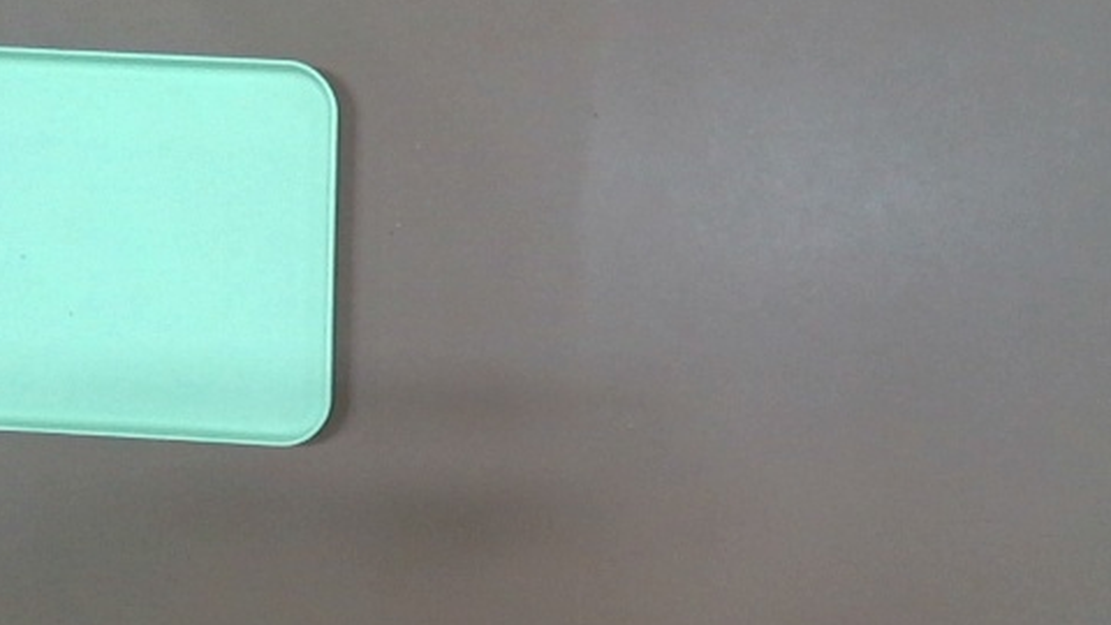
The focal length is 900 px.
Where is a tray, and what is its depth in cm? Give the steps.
Location: (102, 228)
Edges: (93, 433), (111, 54)
Size in the image = √((111 − 93)² + (433 − 54)²) = 379 px
Actual size ≈ 26.8 cm
Distance = focal length × actual size ÷ size in the image = 900 × 26.8 ÷ 379 = 63.6 cm
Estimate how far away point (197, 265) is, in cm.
62.8
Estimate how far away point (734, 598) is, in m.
0.648
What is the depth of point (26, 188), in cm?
62.4
